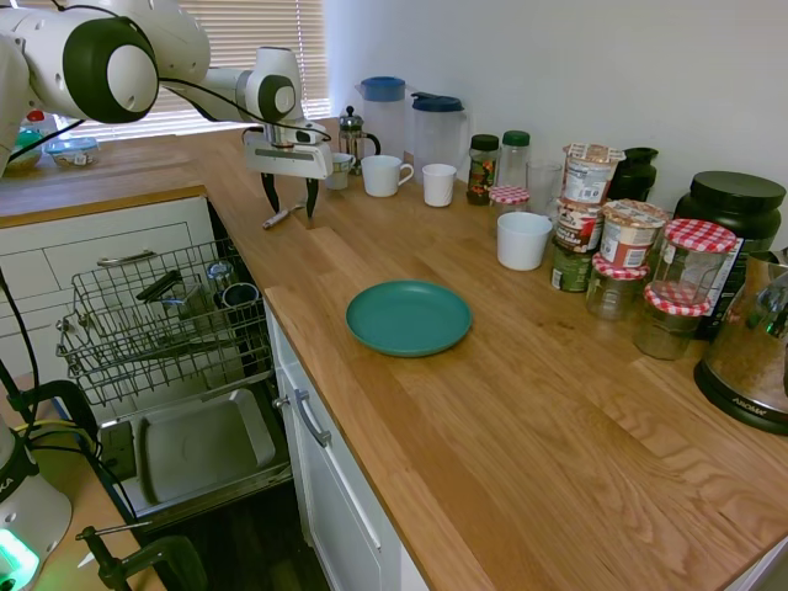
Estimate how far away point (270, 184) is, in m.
1.082
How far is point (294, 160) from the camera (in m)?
1.023
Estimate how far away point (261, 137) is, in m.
1.025
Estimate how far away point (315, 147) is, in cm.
98.3
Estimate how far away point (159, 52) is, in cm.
60.9
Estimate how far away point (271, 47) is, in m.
0.894
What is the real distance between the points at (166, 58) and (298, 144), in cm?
38.0
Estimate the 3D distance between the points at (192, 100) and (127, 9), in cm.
31.0
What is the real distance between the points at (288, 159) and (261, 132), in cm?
8.3
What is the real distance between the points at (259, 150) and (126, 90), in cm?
54.1
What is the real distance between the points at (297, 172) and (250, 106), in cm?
20.0
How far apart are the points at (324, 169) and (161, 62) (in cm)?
41.9
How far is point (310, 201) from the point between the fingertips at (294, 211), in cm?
6.3
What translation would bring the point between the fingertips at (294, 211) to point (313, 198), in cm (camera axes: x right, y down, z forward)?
5.0, -2.1, -3.7
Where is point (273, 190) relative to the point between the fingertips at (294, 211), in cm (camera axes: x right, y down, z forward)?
-4.2, -4.3, -2.7
